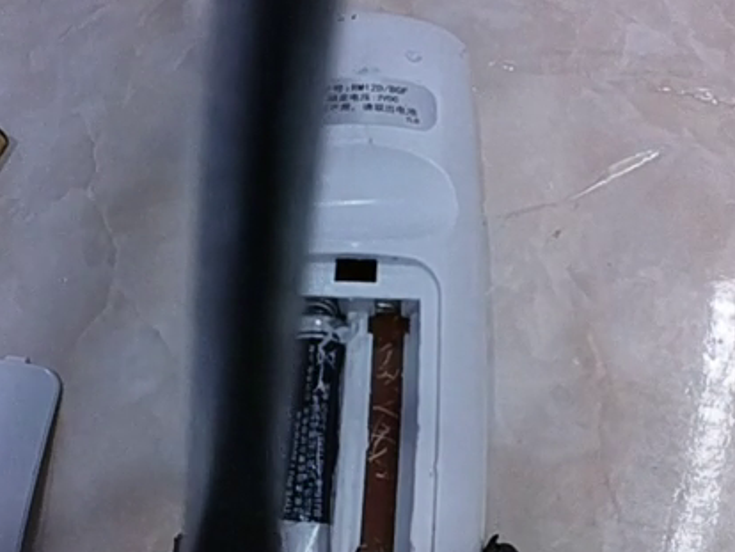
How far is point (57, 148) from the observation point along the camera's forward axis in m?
0.149

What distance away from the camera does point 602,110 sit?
0.456 feet

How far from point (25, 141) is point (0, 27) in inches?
2.49

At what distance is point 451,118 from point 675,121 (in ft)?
0.196

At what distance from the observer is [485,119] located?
0.140 m

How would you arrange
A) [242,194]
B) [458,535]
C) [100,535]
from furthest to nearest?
[242,194], [100,535], [458,535]

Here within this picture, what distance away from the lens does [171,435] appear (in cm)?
11.5

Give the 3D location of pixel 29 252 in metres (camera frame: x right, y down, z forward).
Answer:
(-0.081, -0.005, 0.136)

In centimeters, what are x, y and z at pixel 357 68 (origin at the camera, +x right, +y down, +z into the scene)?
(-0.2, -4.2, 12.2)

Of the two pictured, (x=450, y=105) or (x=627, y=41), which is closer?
(x=450, y=105)

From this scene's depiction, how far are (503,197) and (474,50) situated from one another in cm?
4.4

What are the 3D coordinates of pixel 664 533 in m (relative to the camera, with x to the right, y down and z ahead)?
(0.055, 0.046, 0.099)

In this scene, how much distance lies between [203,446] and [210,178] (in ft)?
0.200

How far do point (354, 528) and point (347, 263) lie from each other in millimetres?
43

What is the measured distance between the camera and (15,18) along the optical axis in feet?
0.586

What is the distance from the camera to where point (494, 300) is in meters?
0.121

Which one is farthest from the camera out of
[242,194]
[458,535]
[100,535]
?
[242,194]

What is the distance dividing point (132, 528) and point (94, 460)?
0.016 meters

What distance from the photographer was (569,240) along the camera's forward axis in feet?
0.411

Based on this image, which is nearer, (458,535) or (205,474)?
(458,535)

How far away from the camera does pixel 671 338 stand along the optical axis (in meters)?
0.114

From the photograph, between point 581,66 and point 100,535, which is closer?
point 100,535

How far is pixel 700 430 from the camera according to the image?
0.106 m
